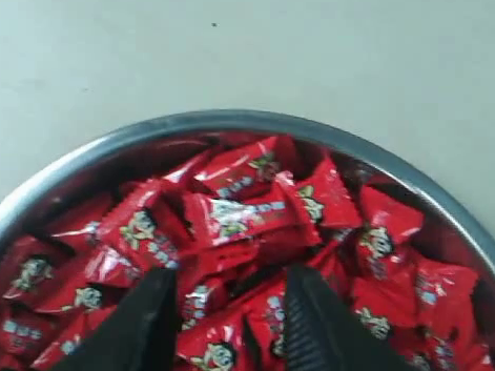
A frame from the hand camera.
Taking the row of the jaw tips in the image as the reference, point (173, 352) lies below it.
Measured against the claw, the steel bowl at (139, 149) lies left.
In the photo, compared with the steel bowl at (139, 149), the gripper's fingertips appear lower.
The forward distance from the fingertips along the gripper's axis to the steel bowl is 8.4 centimetres.
